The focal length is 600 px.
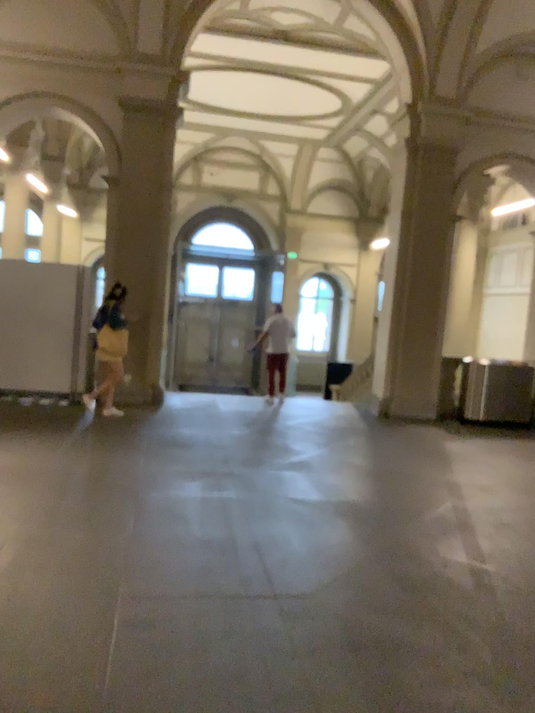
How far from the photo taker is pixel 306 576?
3471 millimetres

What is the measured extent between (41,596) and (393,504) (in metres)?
2.85

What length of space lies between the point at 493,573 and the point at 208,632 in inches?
74.6

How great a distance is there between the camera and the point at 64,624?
2.78 meters

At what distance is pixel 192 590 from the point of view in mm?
3191

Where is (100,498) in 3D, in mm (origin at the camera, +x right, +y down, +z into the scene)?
(-1242, 1064, 4445)

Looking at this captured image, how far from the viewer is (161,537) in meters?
3.86

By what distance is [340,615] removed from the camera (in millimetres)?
3053

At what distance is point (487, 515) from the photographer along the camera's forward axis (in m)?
4.80

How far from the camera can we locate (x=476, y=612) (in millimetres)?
3205

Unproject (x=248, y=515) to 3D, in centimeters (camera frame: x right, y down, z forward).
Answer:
(-15, 117, 438)

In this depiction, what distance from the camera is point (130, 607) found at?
2971mm

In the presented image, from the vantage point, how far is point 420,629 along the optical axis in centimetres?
298

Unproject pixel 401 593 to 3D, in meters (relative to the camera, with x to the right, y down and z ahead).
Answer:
(0.74, 1.33, 3.35)
